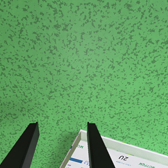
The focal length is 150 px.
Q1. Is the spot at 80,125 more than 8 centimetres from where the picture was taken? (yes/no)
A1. Yes

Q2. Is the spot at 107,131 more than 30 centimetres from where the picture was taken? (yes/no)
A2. No

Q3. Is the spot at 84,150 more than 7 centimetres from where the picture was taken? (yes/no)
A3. Yes

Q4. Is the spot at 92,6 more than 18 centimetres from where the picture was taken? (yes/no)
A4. No

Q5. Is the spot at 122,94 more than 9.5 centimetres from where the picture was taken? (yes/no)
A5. Yes

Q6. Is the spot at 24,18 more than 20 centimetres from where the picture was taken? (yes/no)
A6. No

